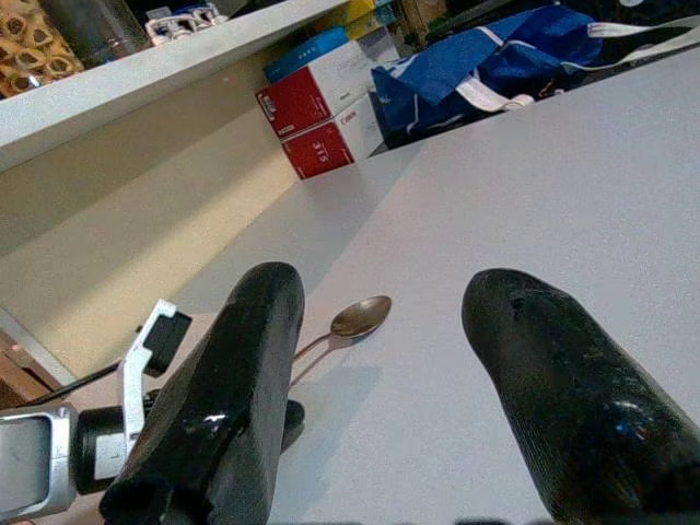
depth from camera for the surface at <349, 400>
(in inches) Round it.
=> ~13 in
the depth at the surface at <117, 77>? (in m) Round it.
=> ~0.52 m
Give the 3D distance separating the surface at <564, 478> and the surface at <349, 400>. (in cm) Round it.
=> ~27 cm
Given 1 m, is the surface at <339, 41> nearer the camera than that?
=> Yep
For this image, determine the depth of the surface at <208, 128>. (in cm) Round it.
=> ~82 cm
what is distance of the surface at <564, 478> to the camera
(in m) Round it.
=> ~0.06 m
